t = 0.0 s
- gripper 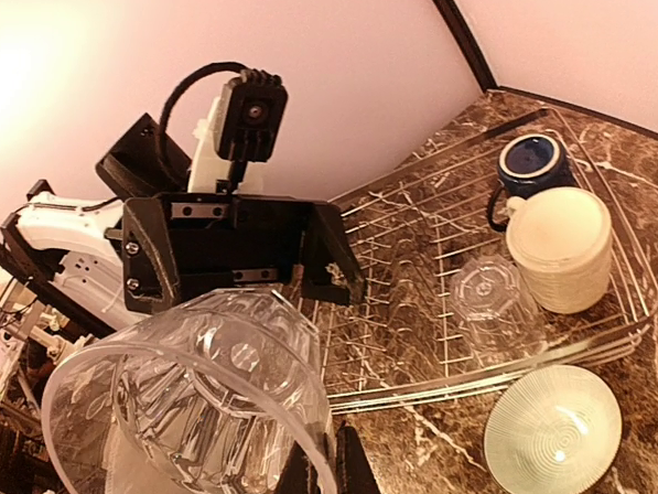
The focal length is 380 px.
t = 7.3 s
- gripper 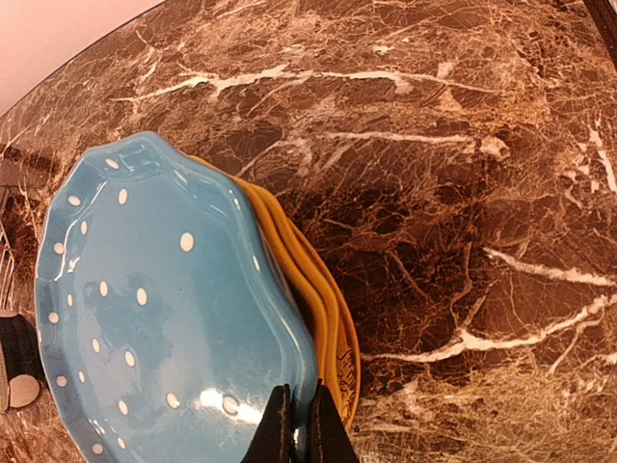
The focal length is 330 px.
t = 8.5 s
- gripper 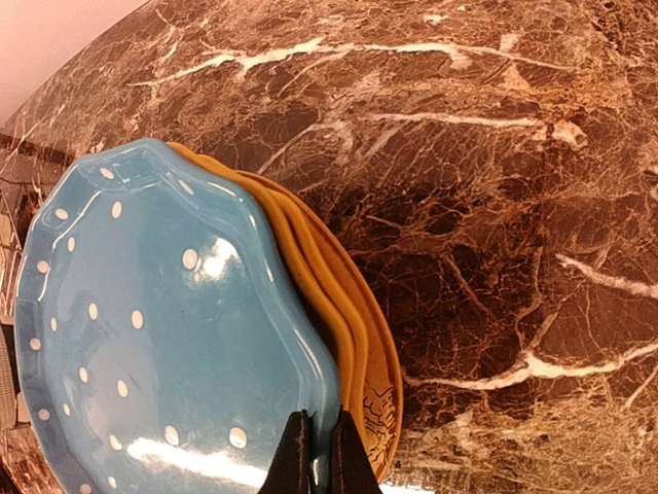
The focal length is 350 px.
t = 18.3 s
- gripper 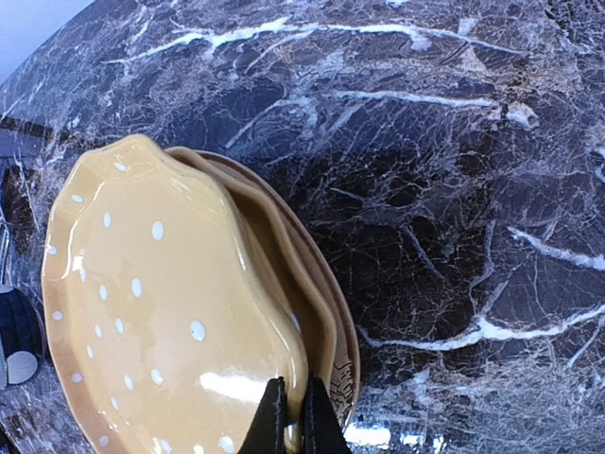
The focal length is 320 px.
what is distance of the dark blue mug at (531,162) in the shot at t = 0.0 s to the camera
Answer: It's roughly 358 mm from the lens.
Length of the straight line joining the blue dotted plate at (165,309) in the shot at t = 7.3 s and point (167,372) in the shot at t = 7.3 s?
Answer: About 29 mm apart.
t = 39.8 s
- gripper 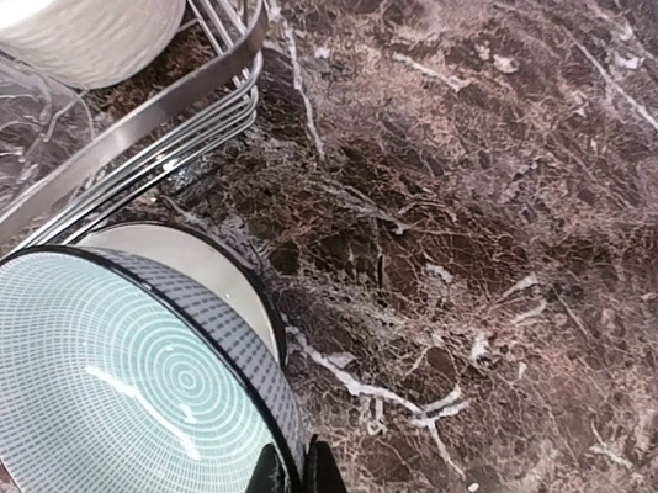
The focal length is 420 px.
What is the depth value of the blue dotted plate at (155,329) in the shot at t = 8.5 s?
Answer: Looks like 121 mm.
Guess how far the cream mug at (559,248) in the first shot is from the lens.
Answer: 280 mm from the camera.
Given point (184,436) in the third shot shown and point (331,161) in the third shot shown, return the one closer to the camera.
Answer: It's point (184,436) in the third shot shown.
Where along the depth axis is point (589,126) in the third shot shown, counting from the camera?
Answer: The camera is 120 mm from point (589,126) in the third shot shown.
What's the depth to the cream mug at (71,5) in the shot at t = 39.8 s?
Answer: It's roughly 119 mm from the lens.
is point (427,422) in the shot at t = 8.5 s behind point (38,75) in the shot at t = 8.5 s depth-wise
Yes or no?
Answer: no
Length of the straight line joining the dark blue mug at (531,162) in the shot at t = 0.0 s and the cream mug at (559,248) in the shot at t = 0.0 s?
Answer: Estimated: 122 mm.
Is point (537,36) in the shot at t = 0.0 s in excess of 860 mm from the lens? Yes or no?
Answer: no
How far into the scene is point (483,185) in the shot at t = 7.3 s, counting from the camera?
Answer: 153 mm or so.
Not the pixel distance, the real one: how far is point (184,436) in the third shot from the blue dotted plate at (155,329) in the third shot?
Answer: Roughly 43 mm.
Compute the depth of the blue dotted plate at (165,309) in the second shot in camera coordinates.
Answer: Its depth is about 126 mm.
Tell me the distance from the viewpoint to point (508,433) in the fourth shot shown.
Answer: Roughly 115 mm from the viewpoint.
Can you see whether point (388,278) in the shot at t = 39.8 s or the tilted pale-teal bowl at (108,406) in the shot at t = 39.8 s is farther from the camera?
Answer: Point (388,278) in the shot at t = 39.8 s is further.
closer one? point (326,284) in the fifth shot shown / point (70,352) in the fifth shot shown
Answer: Point (70,352) in the fifth shot shown is closest.
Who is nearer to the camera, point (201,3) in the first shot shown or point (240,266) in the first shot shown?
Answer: It's point (240,266) in the first shot shown.
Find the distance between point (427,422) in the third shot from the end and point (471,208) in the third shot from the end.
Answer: That's roughly 96 mm.
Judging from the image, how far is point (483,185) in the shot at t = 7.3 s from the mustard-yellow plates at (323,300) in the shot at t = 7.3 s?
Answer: I get 114 mm.
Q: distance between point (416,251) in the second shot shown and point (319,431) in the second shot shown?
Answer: Roughly 115 mm in a straight line.
